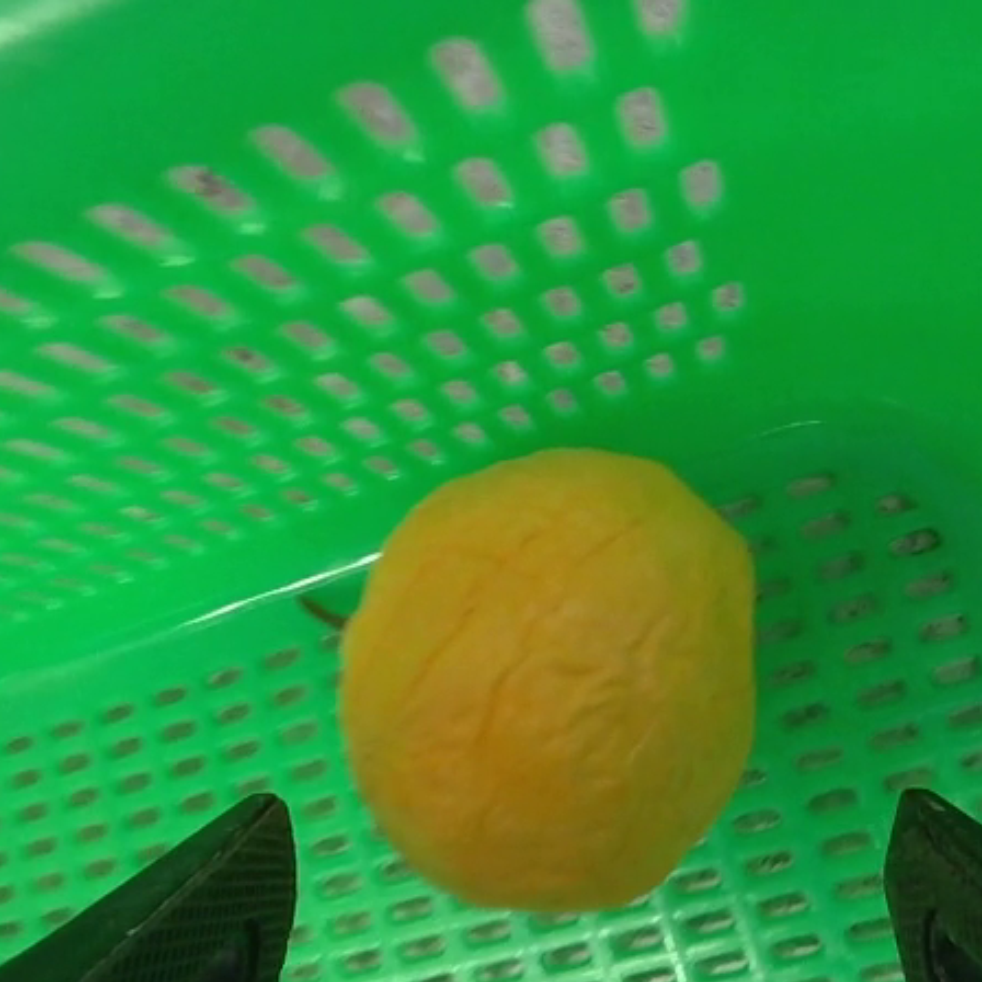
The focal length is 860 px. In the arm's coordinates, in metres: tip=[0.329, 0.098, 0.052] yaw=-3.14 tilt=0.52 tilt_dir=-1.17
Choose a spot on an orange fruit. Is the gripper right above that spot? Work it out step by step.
Orange fruit: pixel (546, 700)
Where the gripper would land: (590, 840)
Error right in the picture ≈ -0.004 m
Error up in the picture ≈ 0.016 m
Picture right, in the arm's axes = (cos(yaw), sin(yaw)) = (cos(-3.14), sin(-3.14)) = (-1.000, -0.002)
Picture up, in the arm's axes = (-sin(yaw), cos(yaw)) = (0.002, -1.000)
Move = error right × picture right + error up × picture up = -0.004 × (-1.000, -0.002) + 0.016 × (0.002, -1.000) = (0.004, -0.016) m
New position = tip + move = (0.329, 0.098) + (0.004, -0.016) = (0.333, 0.082) m
Distance to move = √(0.004² + (-0.016)²) = 0.016 m
Lined up (within 0.02 m)? 0.016 < 0.02, so yes
